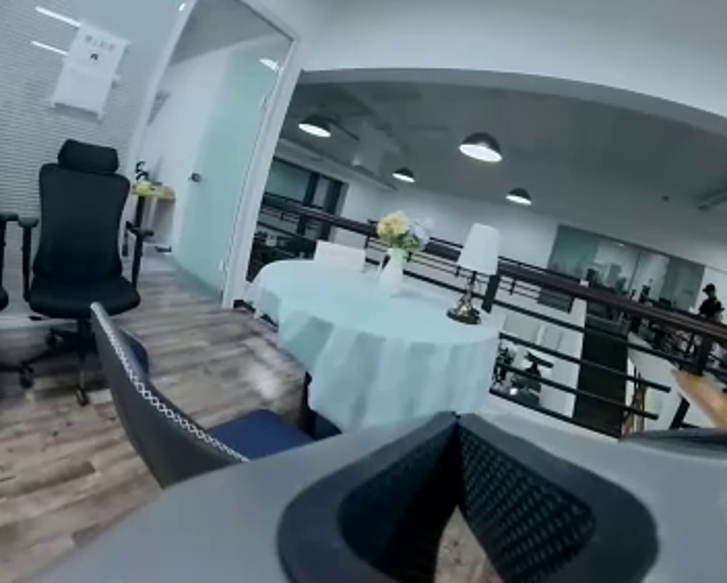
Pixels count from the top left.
est. distance the table at pixel column 364, row 333 to the point at column 713, row 271: 6.36 meters
estimated depth of the point at column 248, row 154: 2.47 meters
the table at pixel column 364, row 333 camera depth: 0.87 meters
sensor-to-point at column 428, row 40 distance: 1.75 meters
